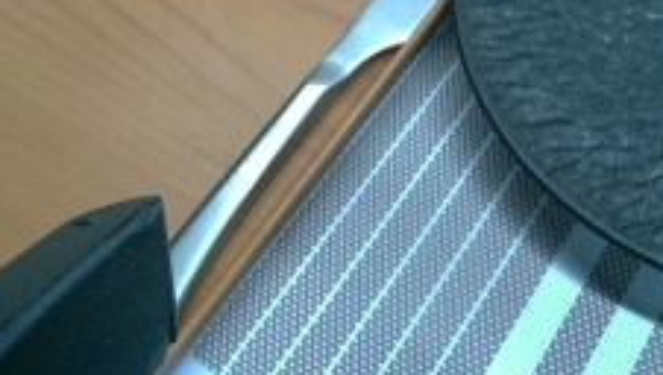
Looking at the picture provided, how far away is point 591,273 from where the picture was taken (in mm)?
182

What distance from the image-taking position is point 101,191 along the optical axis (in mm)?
221

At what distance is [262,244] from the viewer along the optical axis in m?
0.193

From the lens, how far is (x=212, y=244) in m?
0.202

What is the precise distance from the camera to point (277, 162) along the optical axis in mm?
211

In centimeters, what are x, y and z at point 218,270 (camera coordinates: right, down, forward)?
(-3.3, 2.5, 20.2)

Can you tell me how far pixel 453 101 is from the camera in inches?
8.44

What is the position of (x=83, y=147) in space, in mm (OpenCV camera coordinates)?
(-82, -14, 230)

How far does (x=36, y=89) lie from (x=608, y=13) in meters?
0.201

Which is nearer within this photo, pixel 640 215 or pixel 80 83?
pixel 640 215

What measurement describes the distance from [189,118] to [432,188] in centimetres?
8.7

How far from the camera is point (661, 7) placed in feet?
0.655

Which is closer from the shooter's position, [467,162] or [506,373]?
[506,373]

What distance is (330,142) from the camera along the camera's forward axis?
0.201 m

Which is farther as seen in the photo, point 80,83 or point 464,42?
point 80,83

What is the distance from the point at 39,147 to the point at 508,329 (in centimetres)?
16.8

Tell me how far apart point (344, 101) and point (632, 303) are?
0.112 meters

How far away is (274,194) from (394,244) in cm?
4.2

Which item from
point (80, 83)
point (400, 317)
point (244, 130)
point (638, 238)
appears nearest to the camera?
point (638, 238)

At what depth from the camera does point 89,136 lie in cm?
23.1

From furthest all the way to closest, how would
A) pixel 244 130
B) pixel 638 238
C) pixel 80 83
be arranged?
pixel 80 83
pixel 244 130
pixel 638 238

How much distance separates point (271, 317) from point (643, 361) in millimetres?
109

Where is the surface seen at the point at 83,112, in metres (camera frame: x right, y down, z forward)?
(-0.084, -0.026, 0.236)
